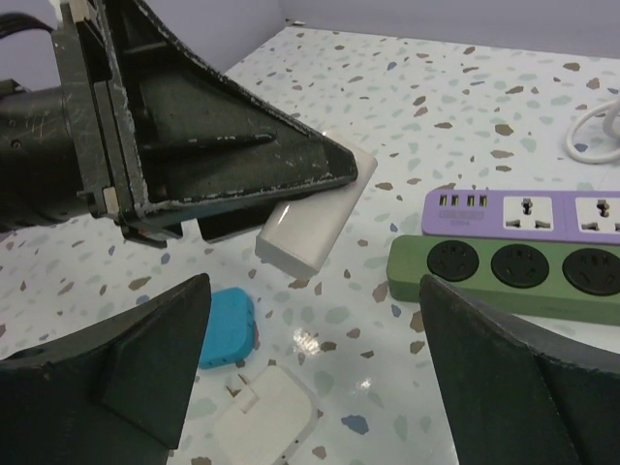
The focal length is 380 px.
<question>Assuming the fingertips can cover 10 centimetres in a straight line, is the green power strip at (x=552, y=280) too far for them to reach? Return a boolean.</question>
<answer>True</answer>
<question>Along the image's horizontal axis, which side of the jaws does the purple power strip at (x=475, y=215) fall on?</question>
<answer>Right</answer>
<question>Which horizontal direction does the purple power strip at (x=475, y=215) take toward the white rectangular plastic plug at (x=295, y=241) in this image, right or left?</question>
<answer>Left</answer>
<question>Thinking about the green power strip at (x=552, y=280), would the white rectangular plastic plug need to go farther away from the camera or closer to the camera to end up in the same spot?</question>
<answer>Farther</answer>
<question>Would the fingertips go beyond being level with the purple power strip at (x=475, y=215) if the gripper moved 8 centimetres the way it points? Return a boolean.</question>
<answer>False</answer>
